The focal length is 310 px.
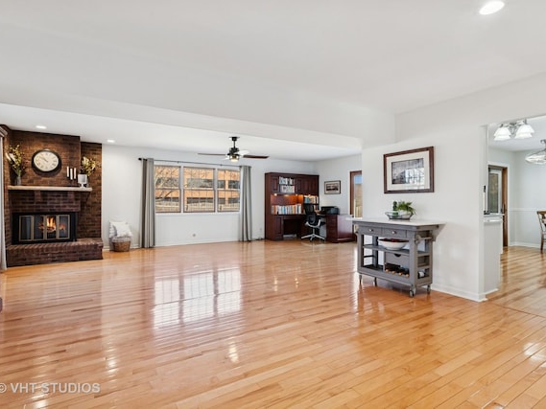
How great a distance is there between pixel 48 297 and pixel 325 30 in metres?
4.28

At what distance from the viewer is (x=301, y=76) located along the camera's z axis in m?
3.32

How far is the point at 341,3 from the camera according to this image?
2099 mm

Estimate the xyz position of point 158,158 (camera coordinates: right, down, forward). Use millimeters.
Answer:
(-2960, -1194, 8101)

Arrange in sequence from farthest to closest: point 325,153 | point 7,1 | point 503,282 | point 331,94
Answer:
point 325,153
point 503,282
point 331,94
point 7,1

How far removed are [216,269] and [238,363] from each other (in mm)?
3199

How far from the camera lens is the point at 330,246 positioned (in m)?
8.15

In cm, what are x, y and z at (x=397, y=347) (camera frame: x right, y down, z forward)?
(101, 115, 255)

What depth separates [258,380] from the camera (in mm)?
2072

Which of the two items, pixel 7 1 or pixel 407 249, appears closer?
pixel 7 1

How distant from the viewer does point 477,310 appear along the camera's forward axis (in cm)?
341

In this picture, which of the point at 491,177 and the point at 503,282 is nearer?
the point at 503,282

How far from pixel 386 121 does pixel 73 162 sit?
244 inches

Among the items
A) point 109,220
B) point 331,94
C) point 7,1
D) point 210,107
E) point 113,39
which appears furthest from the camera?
point 109,220

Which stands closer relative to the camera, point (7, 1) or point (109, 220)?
point (7, 1)

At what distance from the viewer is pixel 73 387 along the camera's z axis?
1998 mm

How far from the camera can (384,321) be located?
10.1 ft

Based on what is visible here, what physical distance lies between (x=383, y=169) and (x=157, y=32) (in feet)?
12.0

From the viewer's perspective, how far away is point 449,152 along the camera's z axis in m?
4.05

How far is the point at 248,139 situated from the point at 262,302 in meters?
3.92

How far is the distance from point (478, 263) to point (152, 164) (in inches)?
280

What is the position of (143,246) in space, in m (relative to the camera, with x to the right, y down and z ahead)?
(-3.24, 1.05, 7.81)

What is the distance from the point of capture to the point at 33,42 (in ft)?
8.09
